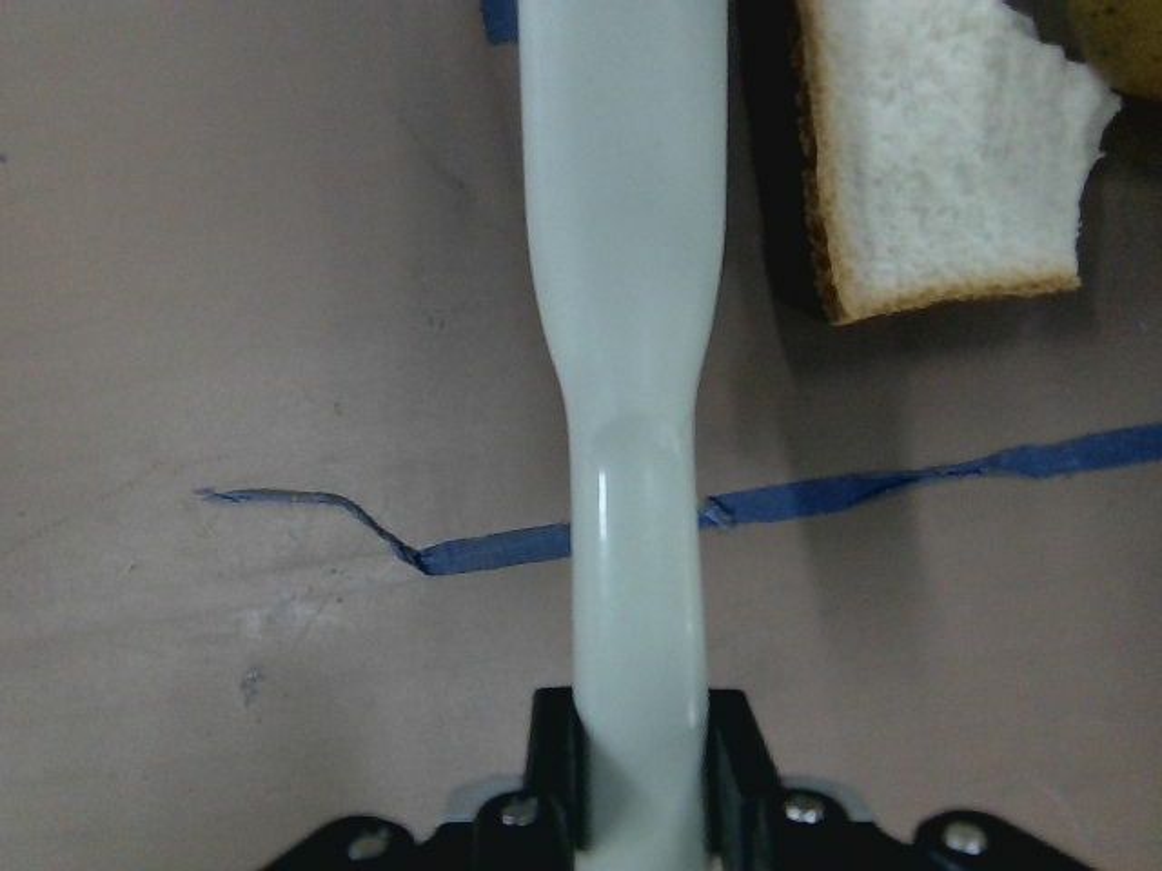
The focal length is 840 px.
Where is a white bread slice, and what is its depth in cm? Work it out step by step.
Position in the image: (954, 127)
Edge pixels: (809, 162), (1099, 150)
Size in pixels = √((1099 − 809)² + (162 − 150)²) = 290 px
Real size ≈ 6.8 cm
Distance from the camera = focal length × real size / size in pixels = 840 × 6.8 / 290 = 19.7 cm
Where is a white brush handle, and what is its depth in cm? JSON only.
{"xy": [623, 80], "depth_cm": 15.1}
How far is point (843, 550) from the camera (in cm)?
23.0
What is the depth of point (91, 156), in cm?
24.3
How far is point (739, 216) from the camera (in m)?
0.22
